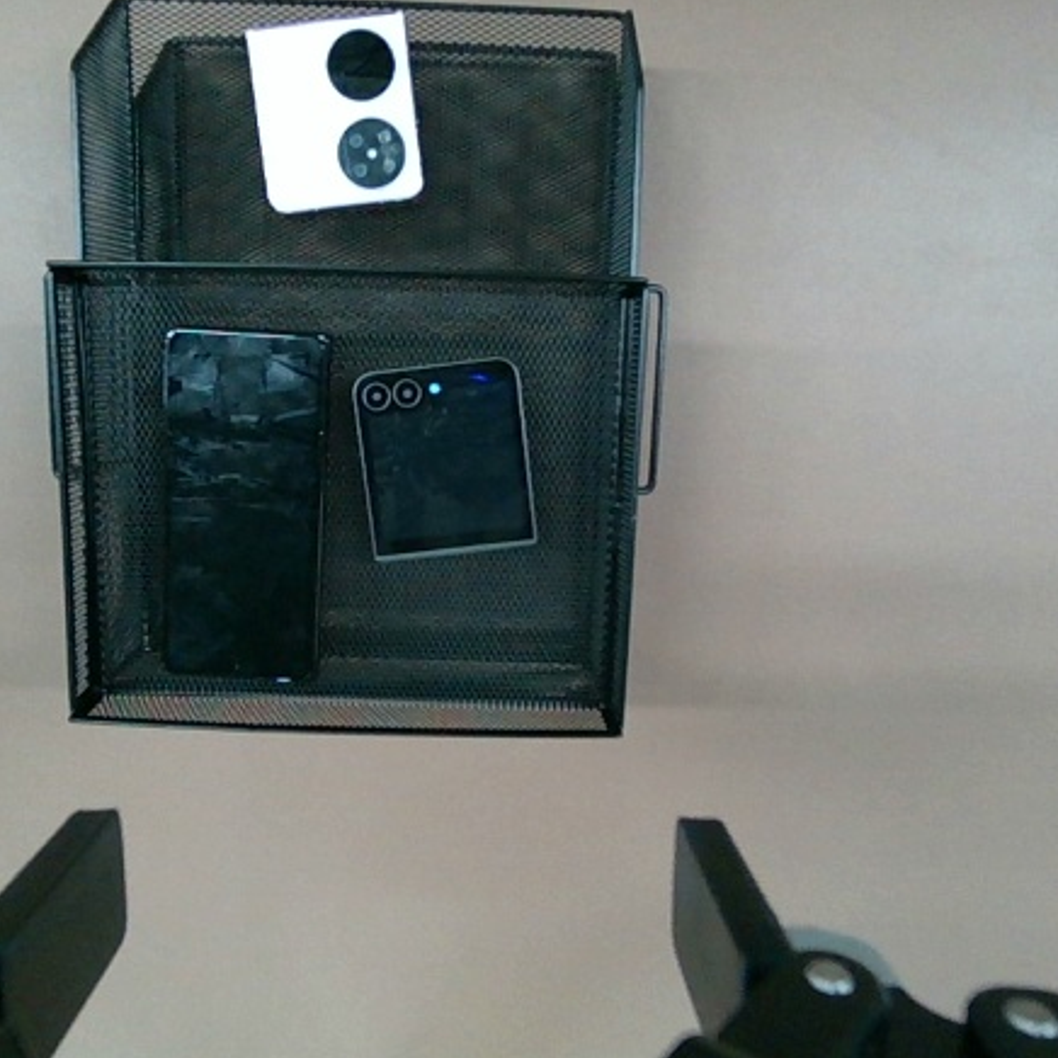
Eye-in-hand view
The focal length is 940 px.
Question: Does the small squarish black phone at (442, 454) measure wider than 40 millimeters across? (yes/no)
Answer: yes

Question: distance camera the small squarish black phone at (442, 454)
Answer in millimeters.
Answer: roughly 404 millimeters

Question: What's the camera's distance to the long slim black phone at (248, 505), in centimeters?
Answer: roughly 41.0 centimeters

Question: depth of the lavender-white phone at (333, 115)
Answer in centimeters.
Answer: roughly 43.7 centimeters

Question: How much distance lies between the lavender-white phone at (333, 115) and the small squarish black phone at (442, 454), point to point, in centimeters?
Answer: roughly 17.2 centimeters

